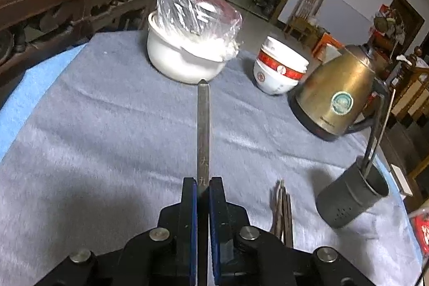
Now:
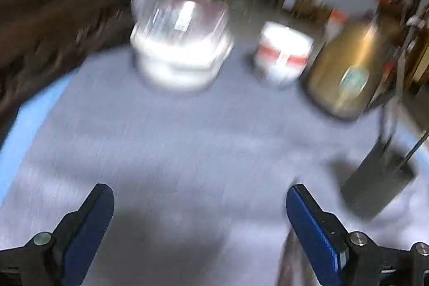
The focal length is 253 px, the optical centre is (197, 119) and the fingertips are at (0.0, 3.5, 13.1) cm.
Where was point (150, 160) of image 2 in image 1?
[152, 139]
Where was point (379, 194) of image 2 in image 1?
[350, 206]
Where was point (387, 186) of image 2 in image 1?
[359, 201]
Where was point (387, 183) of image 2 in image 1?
[359, 198]
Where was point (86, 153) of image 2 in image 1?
[92, 122]
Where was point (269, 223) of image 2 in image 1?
[256, 214]
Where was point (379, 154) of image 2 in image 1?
[358, 170]
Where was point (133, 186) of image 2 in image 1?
[134, 162]
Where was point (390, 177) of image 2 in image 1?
[363, 193]
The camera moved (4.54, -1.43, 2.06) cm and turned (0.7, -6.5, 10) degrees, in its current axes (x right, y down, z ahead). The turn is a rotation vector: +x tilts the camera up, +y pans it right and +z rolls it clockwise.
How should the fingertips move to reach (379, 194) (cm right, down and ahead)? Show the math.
Same point in image 1: (350, 206)
Lens distortion: too large to triangulate
Estimated depth ~ 25.0 cm
Right of the camera ~ 23.0 cm
Down from the camera ~ 9.5 cm
Offset = (right, down, depth) - fingertips = (23.0, 9.5, 25.0) - (0.0, 3.5, 13.1) = (23.0, 6.0, 11.9) cm
Would closing now pinch that exact spot? no
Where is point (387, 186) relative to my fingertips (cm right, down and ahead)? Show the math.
Same point in image 1: (359, 201)
Lens distortion: too large to triangulate
Estimated depth ~ 23.8 cm
Right of the camera ~ 23.4 cm
Down from the camera ~ 8.3 cm
Offset = (right, down, depth) - fingertips = (23.4, 8.3, 23.8) - (0.0, 3.5, 13.1) = (23.4, 4.8, 10.7) cm
Would closing now pinch that exact spot? no
